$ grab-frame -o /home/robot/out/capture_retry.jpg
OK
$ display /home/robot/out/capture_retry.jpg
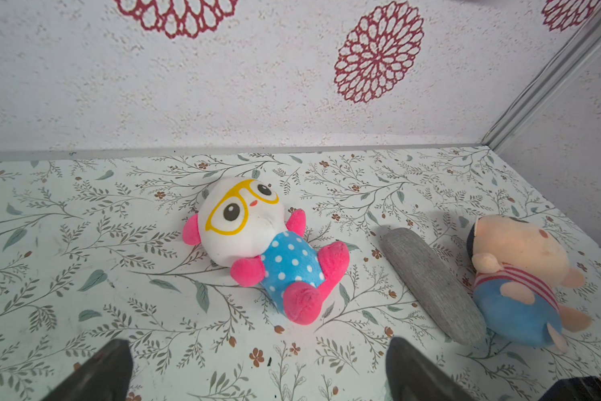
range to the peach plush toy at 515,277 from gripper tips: 16.3 inches
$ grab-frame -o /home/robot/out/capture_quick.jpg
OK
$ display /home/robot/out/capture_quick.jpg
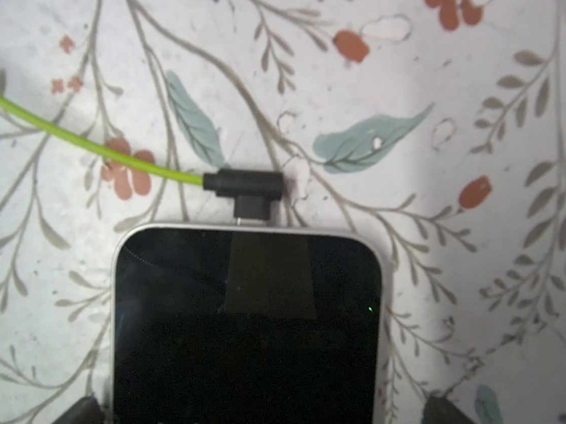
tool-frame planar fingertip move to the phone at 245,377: 0.2 inches left, 0.4 inches up
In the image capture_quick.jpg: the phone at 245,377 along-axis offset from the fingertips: 0.2 inches
